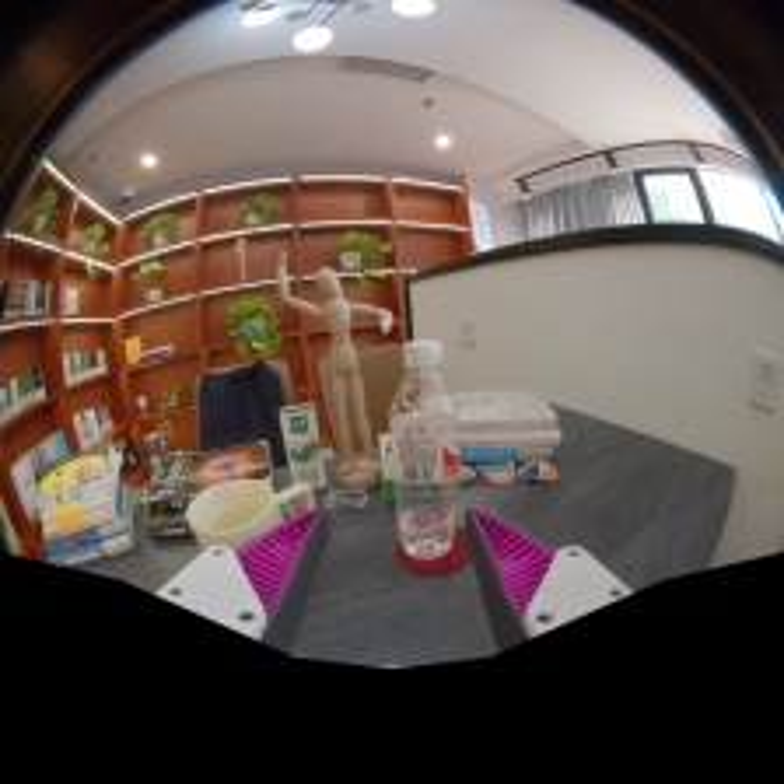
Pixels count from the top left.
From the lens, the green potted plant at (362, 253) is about 216.1 cm away.
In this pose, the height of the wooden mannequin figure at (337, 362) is 30.7 cm.
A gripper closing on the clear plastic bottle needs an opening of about 5.1 cm.
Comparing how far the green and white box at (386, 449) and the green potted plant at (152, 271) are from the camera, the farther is the green potted plant.
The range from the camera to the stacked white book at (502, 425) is 47.1 cm.
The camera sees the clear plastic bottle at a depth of 25.0 cm.
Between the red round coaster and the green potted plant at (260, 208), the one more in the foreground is the red round coaster.
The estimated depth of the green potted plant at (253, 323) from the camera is 199.3 cm.
